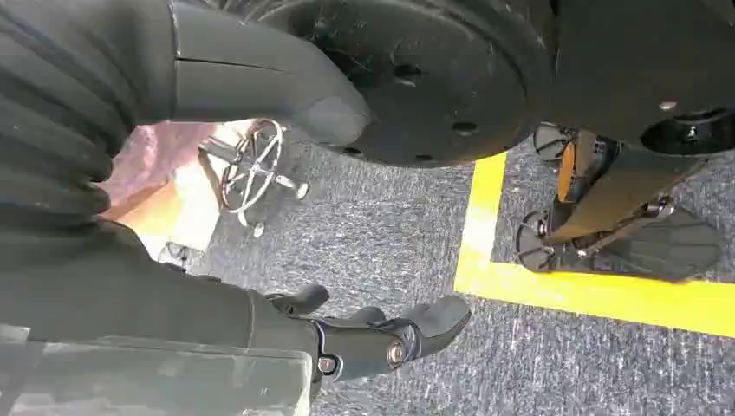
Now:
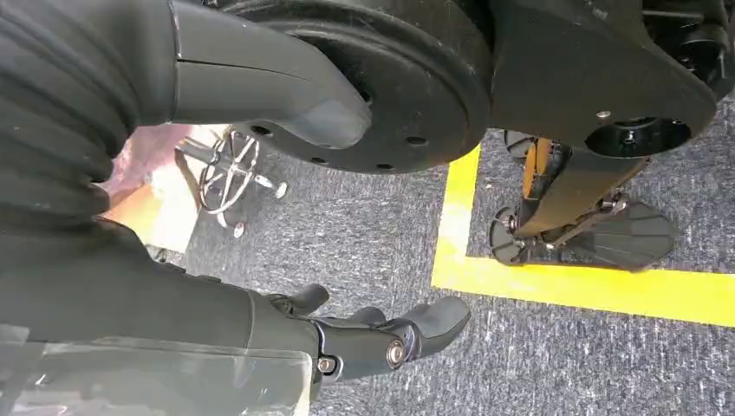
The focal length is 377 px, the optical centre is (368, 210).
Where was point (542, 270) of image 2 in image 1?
[571, 278]
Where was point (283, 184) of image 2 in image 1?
[305, 184]
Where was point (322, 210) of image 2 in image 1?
[343, 211]
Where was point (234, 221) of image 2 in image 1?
[255, 221]
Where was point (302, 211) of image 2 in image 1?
[322, 212]
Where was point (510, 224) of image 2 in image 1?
[539, 229]
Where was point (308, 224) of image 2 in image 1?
[328, 225]
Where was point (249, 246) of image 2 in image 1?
[268, 246]
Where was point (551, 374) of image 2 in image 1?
[581, 389]
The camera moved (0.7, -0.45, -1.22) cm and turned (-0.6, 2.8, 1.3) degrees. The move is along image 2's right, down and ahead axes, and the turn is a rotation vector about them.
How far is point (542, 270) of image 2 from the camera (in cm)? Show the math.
Match in image 1: (571, 278)
Lens distortion: small
Corrected for the turn = (571, 278) rotated by (0.6, -2.8, -1.3) degrees = (549, 268)
Shift in x = 549 - 542 = 7 px, too small to triangulate
Estimated depth ≈ 55.5 cm
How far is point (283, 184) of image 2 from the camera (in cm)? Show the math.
Match in image 1: (305, 184)
Lens distortion: small
Corrected for the turn = (305, 184) rotated by (0.6, -2.8, -1.3) degrees = (285, 181)
Shift in y = 181 - 184 = -3 px, too small to triangulate
Estimated depth ≈ 102.1 cm
